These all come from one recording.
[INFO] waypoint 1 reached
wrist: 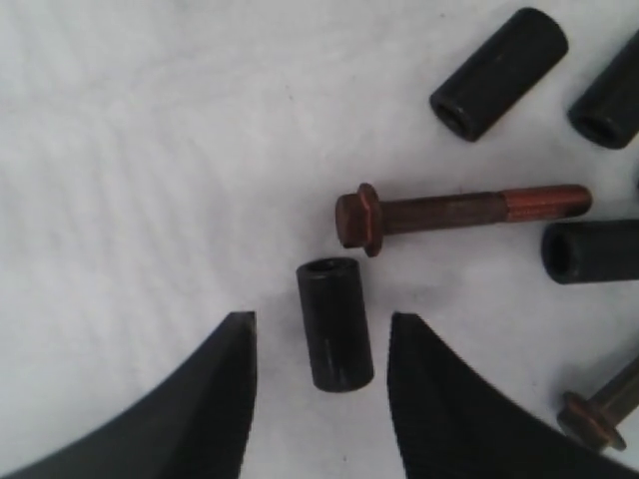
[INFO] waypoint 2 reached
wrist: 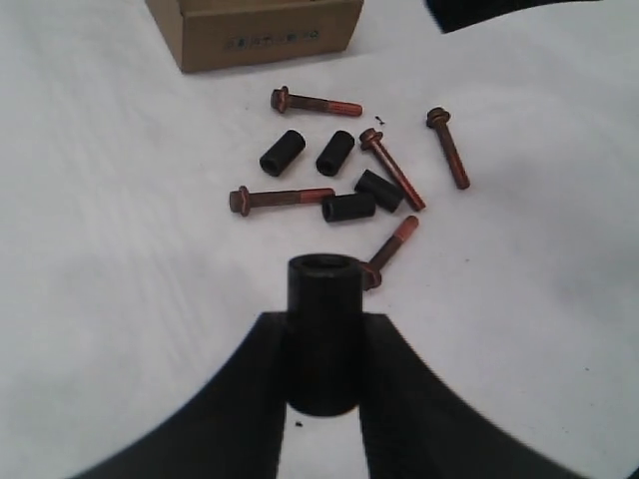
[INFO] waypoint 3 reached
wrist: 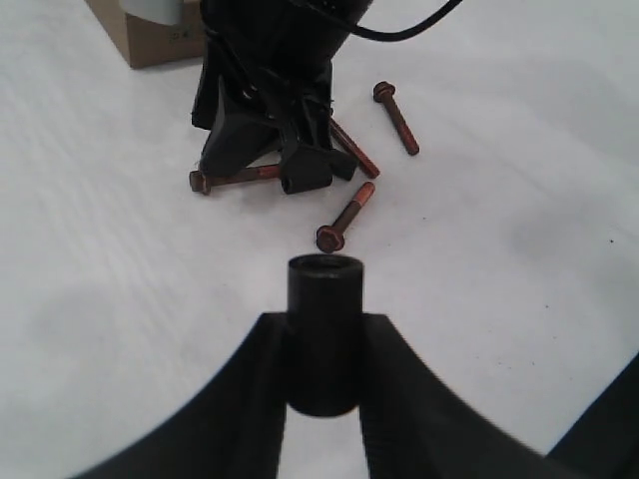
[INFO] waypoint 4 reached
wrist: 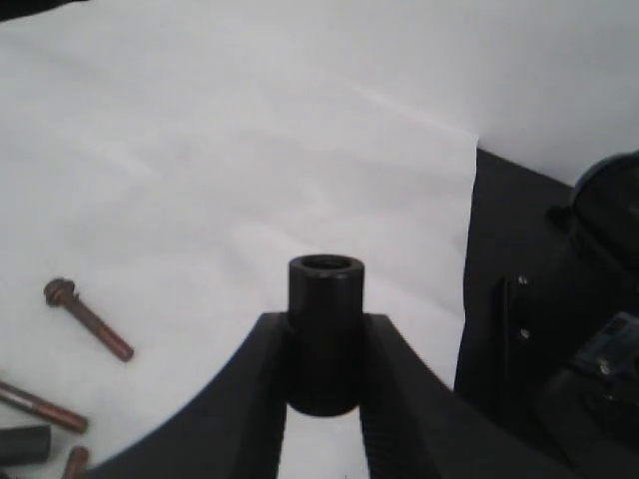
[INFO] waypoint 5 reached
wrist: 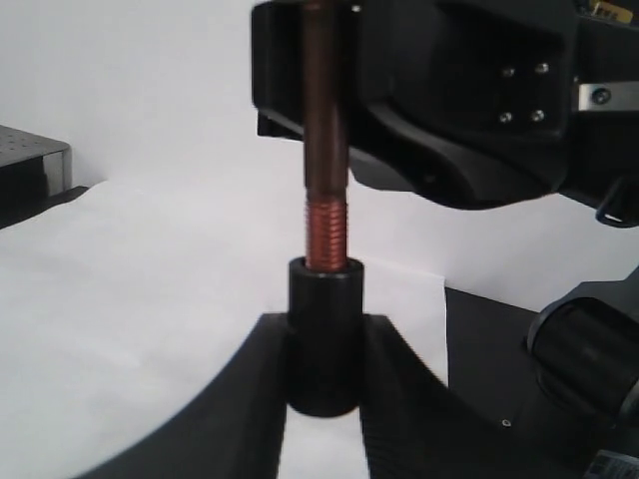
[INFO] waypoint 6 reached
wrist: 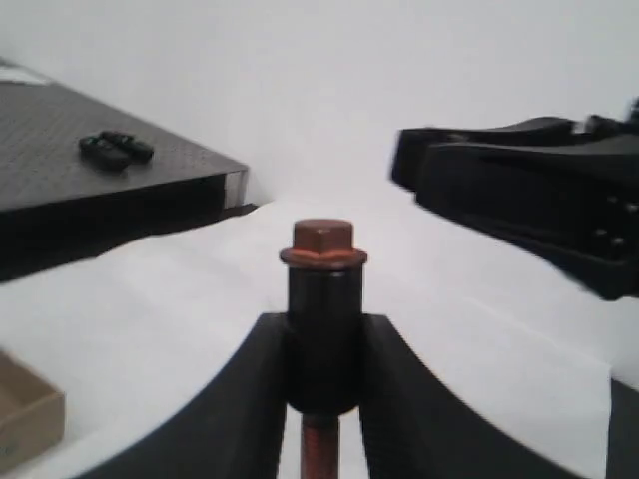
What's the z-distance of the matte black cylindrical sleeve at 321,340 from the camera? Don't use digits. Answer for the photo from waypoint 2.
Eleven centimetres.

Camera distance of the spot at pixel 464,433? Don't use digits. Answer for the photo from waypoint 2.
Seven centimetres.

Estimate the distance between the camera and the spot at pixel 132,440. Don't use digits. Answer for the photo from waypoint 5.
Forty-one centimetres.

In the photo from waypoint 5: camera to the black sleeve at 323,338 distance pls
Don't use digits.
Ten centimetres.

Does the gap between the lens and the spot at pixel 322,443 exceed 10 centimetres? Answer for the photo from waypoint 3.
Yep.

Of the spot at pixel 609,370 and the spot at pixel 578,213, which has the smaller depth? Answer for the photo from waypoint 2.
The spot at pixel 609,370.

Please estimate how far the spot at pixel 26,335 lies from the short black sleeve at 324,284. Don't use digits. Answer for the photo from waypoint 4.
Twenty-seven centimetres.

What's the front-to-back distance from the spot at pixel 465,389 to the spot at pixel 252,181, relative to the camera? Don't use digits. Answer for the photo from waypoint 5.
Twenty-one centimetres.

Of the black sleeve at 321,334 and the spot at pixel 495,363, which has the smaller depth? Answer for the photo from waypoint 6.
The black sleeve at 321,334.

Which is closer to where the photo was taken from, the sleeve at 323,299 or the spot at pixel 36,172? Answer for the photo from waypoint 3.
The sleeve at 323,299.

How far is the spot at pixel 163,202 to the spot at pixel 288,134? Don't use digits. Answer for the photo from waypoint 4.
Sixteen centimetres.

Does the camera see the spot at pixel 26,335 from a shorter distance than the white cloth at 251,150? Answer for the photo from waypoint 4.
Yep.

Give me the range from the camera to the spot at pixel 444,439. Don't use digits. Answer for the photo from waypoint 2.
Seven centimetres.

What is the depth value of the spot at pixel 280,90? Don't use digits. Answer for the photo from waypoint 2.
Thirty-seven centimetres.

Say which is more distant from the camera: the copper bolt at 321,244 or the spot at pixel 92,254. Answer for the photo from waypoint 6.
The spot at pixel 92,254.

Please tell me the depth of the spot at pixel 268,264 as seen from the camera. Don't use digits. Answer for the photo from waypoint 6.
Fifty-nine centimetres.

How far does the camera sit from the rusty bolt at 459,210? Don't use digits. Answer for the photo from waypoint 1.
Thirteen centimetres.

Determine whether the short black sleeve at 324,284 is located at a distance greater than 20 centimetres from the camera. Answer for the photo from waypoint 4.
Nope.

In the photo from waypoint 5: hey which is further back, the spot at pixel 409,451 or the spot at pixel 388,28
The spot at pixel 388,28.

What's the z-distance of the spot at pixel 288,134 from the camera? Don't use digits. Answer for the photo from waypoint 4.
Fifty-two centimetres.

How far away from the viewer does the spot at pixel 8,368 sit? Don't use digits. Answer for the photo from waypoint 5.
Forty-five centimetres.

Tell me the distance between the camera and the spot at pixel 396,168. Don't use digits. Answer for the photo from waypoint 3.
Forty-one centimetres.

